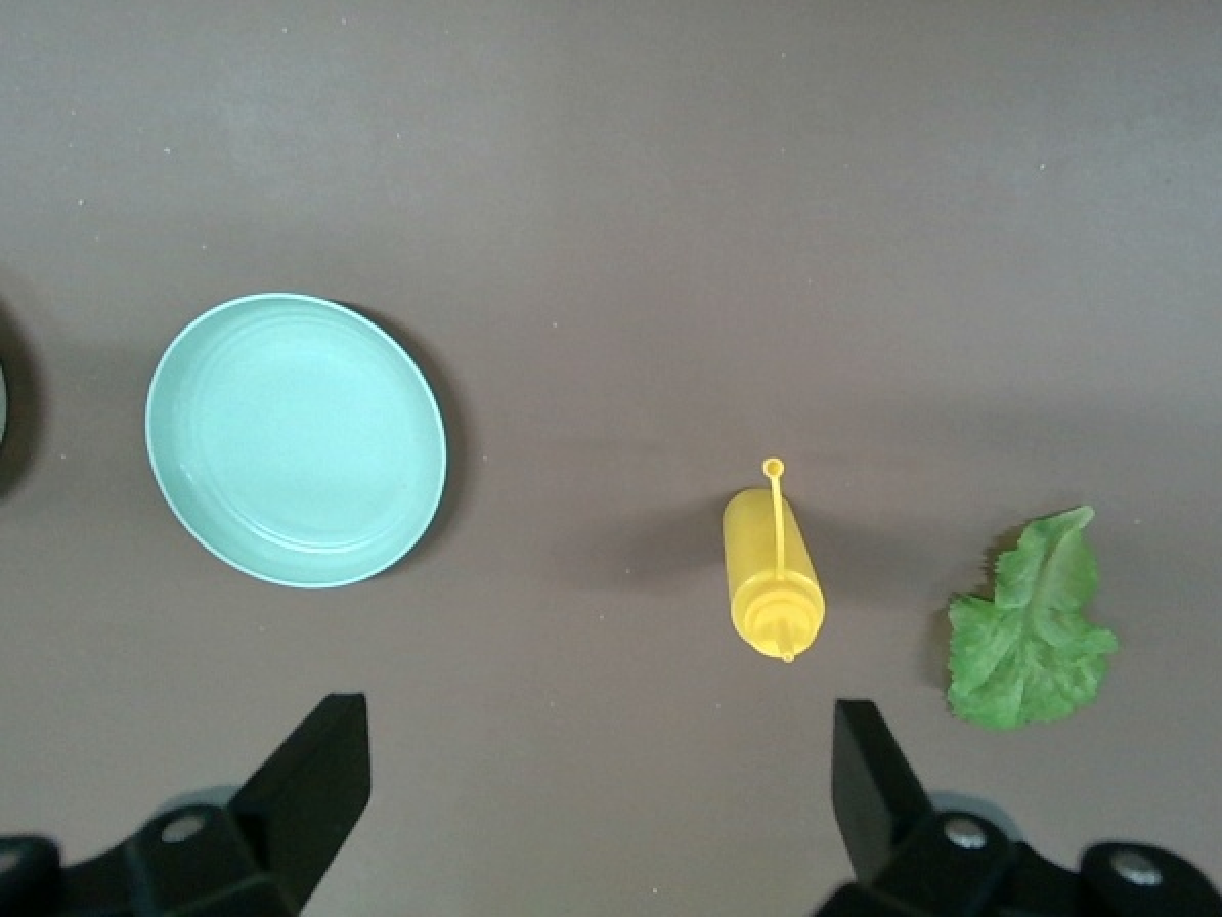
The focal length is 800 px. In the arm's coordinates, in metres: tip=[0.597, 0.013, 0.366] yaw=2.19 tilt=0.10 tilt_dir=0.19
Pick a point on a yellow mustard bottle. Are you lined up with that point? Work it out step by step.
Yellow mustard bottle: pixel (774, 594)
Spot straight below the gripper: (660, 406)
Error right in the image ≈ 0.060 m
Error up in the image ≈ -0.069 m
Image right, in the arm's axes = (cos(yaw), sin(yaw)) = (cos(2.19), sin(2.19)) = (-0.580, 0.814)
Image up, in the arm's axes = (-sin(yaw), cos(yaw)) = (-0.814, -0.580)
Move = error right · image right + error up · image up = 0.060 · (-0.580, 0.814) + (-0.069) · (-0.814, -0.580) = (0.021, 0.089) m
Goal = tip + move = (0.597, 0.013) + (0.021, 0.089) = (0.618, 0.102) m
Length of the move = √(0.021² + 0.089²) = 0.091 m
Lined up (within 0.02 m)? 0.091 ≥ 0.02, so no
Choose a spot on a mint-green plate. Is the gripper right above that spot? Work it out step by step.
Mint-green plate: pixel (293, 424)
Spot straight below the gripper: (660, 406)
Error right in the image ≈ -0.246 m
Error up in the image ≈ -0.010 m
Image right, in the arm's axes = (cos(yaw), sin(yaw)) = (cos(2.19), sin(2.19)) = (-0.580, 0.814)
Image up, in the arm's axes = (-sin(yaw), cos(yaw)) = (-0.814, -0.580)
Move = error right · image right + error up · image up = -0.246 · (-0.580, 0.814) + (-0.010) · (-0.814, -0.580) = (0.151, -0.194) m
Goal = tip + move = (0.597, 0.013) + (0.151, -0.194) = (0.748, -0.181) m
Length of the move = √(0.151² + (-0.194)²) = 0.246 m
Lined up (within 0.02 m)? 0.246 ≥ 0.02, so no
